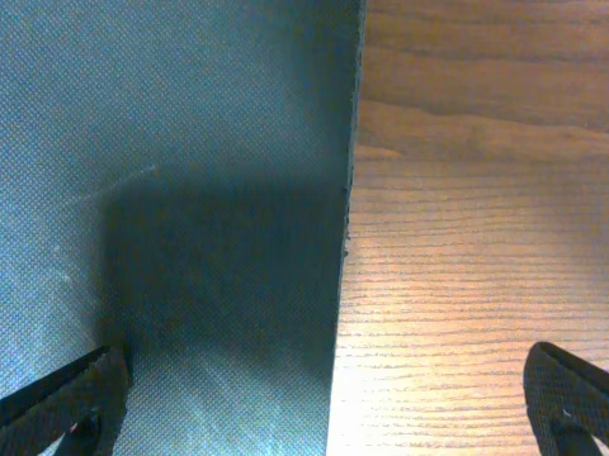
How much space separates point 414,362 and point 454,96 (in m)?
0.126

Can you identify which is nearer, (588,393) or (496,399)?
(588,393)

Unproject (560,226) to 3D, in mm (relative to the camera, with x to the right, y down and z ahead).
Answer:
(124, -1, 194)

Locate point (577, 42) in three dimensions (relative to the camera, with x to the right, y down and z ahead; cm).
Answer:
(13.2, -9.0, 19.1)

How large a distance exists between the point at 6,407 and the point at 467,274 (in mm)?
176

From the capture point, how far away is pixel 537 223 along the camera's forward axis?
19.3cm

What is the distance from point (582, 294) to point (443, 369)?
78 mm

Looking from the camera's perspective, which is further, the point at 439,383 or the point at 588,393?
the point at 439,383

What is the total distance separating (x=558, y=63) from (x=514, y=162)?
5.3cm

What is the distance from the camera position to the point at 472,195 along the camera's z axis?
19.1 centimetres

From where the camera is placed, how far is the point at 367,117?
18.7cm

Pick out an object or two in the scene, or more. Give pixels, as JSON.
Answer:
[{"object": "container", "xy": [135, 165]}]

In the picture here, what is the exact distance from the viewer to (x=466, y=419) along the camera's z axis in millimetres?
194

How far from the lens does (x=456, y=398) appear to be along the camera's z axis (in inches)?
7.65

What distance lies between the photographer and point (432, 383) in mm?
193

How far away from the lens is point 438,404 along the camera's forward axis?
0.634 feet

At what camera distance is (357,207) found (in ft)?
0.617
